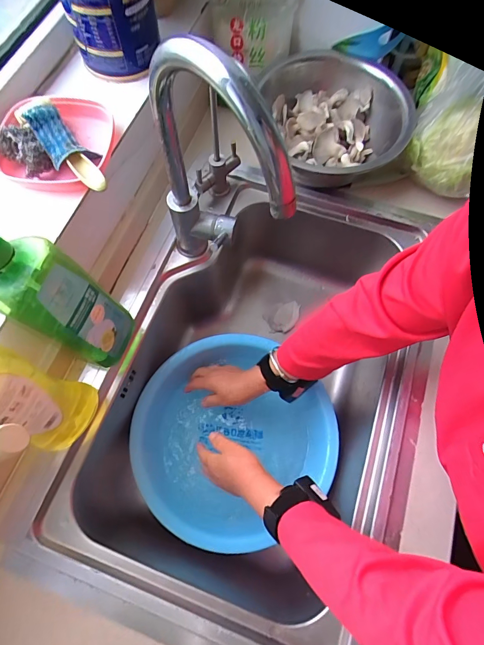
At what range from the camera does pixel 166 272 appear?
580 mm

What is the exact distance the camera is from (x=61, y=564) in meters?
0.438

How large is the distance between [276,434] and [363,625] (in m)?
0.375

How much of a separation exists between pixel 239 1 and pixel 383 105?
29.3 centimetres

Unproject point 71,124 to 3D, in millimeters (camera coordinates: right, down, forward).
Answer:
(-240, -279, 492)

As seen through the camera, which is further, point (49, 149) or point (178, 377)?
point (178, 377)

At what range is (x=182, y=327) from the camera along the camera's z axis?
29.08 inches

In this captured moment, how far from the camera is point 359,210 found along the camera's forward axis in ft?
2.010

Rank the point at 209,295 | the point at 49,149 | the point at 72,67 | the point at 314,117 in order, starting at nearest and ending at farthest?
the point at 49,149 < the point at 72,67 < the point at 314,117 < the point at 209,295

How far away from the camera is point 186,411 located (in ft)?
2.129

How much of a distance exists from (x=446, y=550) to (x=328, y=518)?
0.700 feet

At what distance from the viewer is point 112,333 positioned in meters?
0.476

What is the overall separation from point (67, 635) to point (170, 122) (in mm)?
590

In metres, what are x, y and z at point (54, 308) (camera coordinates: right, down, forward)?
(-0.202, -0.015, 0.375)

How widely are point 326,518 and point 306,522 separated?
2.1 centimetres

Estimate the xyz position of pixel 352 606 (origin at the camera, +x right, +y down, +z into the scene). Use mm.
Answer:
(93, 240, 295)

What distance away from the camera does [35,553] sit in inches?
17.25

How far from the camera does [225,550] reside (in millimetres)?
525

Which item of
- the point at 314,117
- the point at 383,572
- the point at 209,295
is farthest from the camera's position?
the point at 209,295

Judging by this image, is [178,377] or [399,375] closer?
[399,375]

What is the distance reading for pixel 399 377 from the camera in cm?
52.3

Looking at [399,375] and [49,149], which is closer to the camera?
[49,149]

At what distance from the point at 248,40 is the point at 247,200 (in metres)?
0.268
